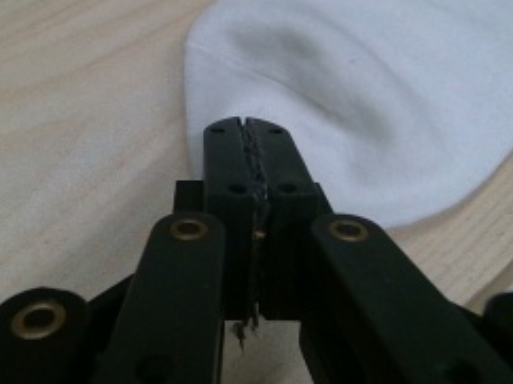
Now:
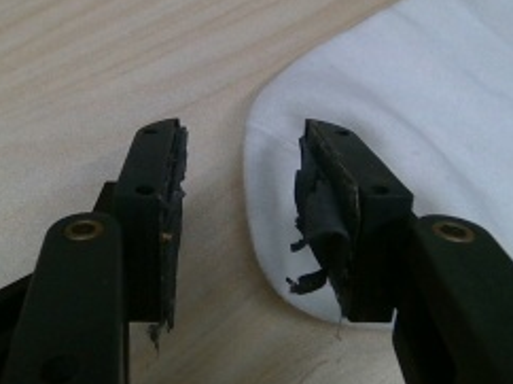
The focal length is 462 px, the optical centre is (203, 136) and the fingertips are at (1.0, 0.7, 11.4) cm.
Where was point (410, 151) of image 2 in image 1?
[347, 60]
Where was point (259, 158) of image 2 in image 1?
[199, 77]
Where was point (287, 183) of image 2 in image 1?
[228, 101]
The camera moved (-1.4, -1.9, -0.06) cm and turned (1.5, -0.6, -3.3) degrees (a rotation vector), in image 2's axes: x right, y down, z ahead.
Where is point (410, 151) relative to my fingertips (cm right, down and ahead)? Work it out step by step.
In image 1: (347, 60)
Lens distortion: small
Corrected for the turn = (347, 60) rotated by (-1.5, 0.6, 3.3) degrees = (356, 81)
Disparity in y = 81 - 151 = -70 px
Pixels from centre = 81 - 136 = -55 px
Depth = (focal length * move down - pixels from centre * move ahead) / disparity = (462 * (-1.9) - (-55) * (-0.06)) / (-70) = (-877.8 - 3.3) / (-70) = -881.1 / (-70) = 12.6 cm
Right of the camera = (x - centre x) * depth / focal length = (410 - 203) * 12.6 / 462 = 5.6 cm
Down from the camera = (y - centre y) * depth / focal length = (151 - 136) * 12.6 / 462 = 0.4 cm
Offset = (right, down, depth) - fingertips = (5.6, 0.4, 12.6) - (1.0, 0.7, 11.4) = (4.6, -0.3, 1.2) cm
Between the fingers? maybe
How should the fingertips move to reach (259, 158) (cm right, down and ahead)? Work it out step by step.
In image 1: (199, 77)
Lens distortion: small
Corrected for the turn = (199, 77) rotated by (-1.5, 0.6, 3.3) degrees = (207, 89)
Disparity in y = 89 - 158 = -69 px
Pixels from centre = 89 - 136 = -47 px
Depth = (focal length * move down - pixels from centre * move ahead) / disparity = (462 * (-1.9) - (-47) * (-0.06)) / (-69) = (-877.8 - 2.82) / (-69) = -880.62 / (-69) = 12.8 cm
Right of the camera = (x - centre x) * depth / focal length = (259 - 203) * 12.8 / 462 = 1.6 cm
Down from the camera = (y - centre y) * depth / focal length = (158 - 136) * 12.8 / 462 = 0.6 cm
Offset = (right, down, depth) - fingertips = (1.6, 0.6, 12.8) - (1.0, 0.7, 11.4) = (0.6, -0.1, 1.4) cm
Between the fingers? maybe
